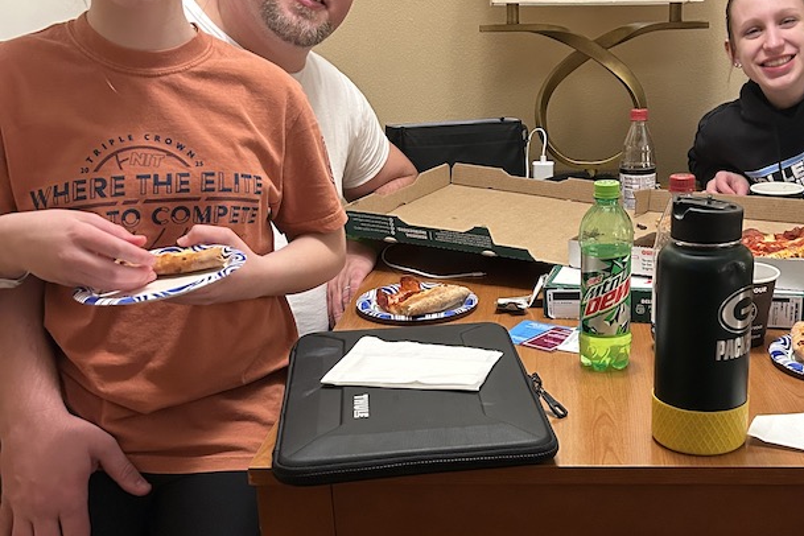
A straight line from the mountain dew bottle near 606,281 to the black laptop sleeve near 405,415 would be 30 centimeters long.
Measured point to point, the pizza box near 477,213 and the spot at 308,8 are 45 centimeters apart.
Looking at the pizza box near 477,213 and the black laptop sleeve near 405,415, the camera sits closer to the black laptop sleeve.
The photo places the mountain dew bottle near 606,281 at a depth of 148 centimeters.
